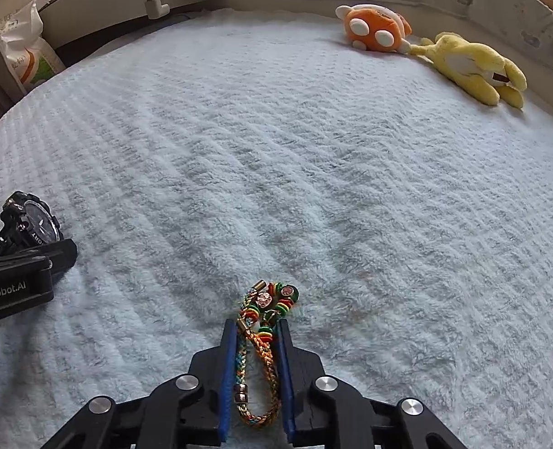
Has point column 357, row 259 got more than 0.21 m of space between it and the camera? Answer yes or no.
No

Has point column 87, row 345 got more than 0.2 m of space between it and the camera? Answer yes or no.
No

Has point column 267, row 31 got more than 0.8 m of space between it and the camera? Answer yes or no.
No

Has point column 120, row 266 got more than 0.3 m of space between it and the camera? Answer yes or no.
No

